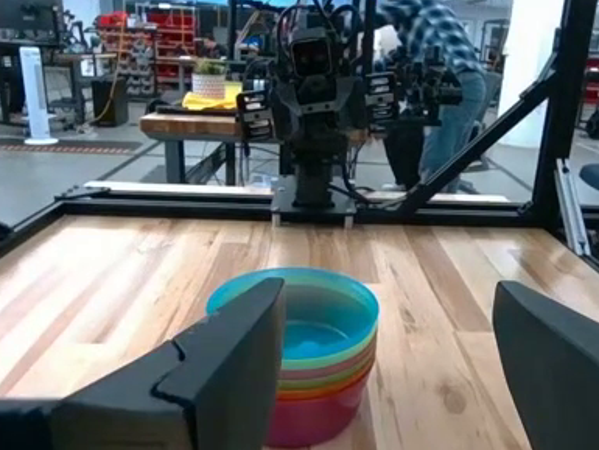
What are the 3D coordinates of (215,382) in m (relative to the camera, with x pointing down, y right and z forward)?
(0.020, -0.011, 0.067)

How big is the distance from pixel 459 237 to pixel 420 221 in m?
0.07

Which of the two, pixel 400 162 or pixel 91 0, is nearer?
pixel 400 162

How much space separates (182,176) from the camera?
199.2cm

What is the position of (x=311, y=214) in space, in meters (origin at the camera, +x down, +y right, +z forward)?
(-0.016, 0.020, 0.755)

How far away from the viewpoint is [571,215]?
69.8cm

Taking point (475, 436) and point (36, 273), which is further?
point (36, 273)

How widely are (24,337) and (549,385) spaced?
1.590ft

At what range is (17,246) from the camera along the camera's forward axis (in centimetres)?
66.1

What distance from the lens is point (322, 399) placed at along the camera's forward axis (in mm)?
320

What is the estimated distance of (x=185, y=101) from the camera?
2.08 meters

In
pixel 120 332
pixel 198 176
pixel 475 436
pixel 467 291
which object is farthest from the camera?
pixel 198 176

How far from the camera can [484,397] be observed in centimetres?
38.3

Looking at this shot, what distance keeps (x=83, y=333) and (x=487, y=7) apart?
17.263 ft

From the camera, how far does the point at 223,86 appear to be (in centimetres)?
224.2

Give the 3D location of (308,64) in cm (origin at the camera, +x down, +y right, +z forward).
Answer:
(-18.3, 1.2, 57.3)

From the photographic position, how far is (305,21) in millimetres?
595

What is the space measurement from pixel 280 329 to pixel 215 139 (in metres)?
1.79

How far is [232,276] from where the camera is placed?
1.945ft

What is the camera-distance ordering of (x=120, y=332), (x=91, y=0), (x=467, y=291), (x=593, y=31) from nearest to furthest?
(x=120, y=332) < (x=467, y=291) < (x=593, y=31) < (x=91, y=0)

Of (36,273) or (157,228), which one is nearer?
(36,273)

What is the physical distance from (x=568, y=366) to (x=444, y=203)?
760 millimetres

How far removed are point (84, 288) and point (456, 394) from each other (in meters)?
0.39
